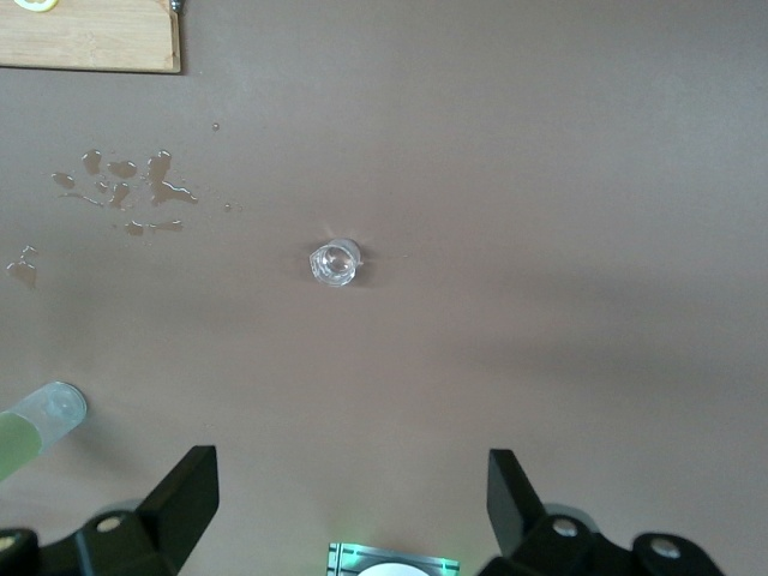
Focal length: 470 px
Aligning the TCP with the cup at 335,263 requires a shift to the left.
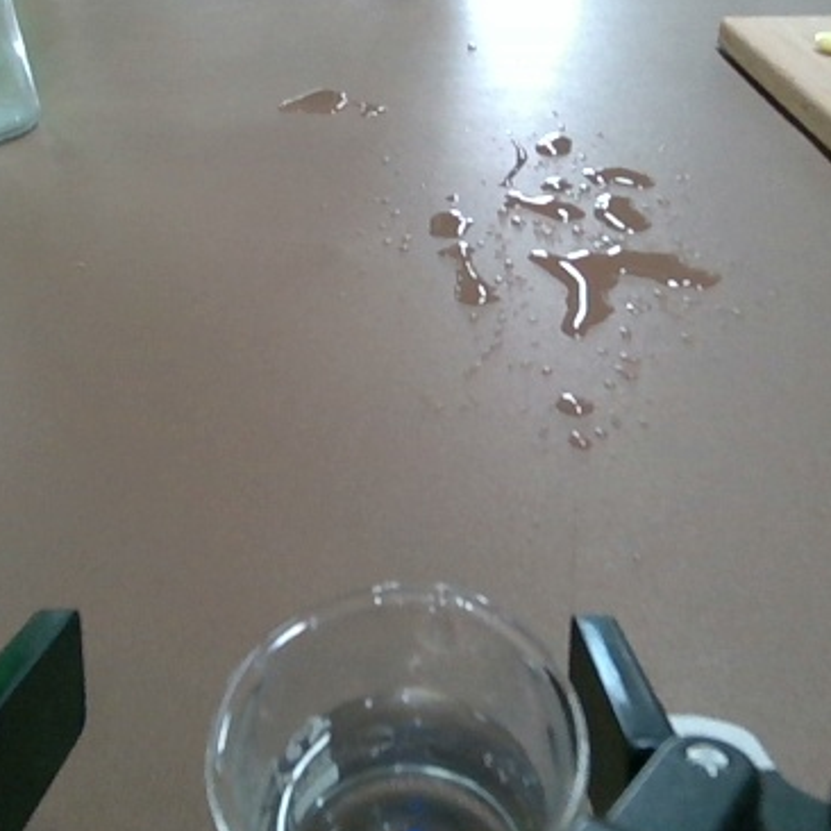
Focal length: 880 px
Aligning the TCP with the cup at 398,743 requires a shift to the right.
